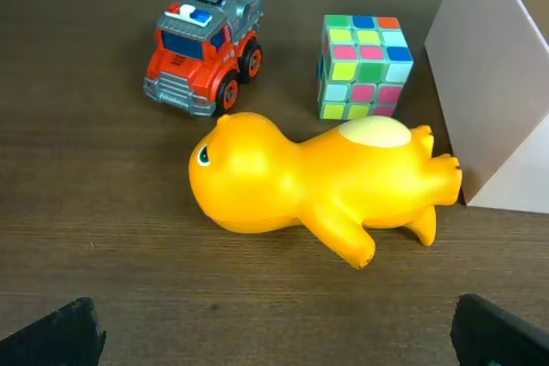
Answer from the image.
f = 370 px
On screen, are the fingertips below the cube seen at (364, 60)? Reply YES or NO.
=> YES.
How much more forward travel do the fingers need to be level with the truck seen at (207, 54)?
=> 18.9 cm.
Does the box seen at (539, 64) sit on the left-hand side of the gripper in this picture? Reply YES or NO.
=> NO
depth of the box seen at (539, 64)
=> Roughly 18.8 cm.
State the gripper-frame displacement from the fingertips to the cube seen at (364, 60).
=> It needs 5.6 cm right, 3.9 cm up and 18.7 cm forward.
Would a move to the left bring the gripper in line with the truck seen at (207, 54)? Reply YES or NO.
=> YES
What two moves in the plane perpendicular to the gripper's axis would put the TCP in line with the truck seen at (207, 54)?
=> The alignment correction needed for the truck seen at (207, 54) in the gripper's frame is 4.9 cm left and 4.2 cm up.
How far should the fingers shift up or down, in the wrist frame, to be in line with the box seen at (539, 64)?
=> 4.5 cm up in the tool frame.
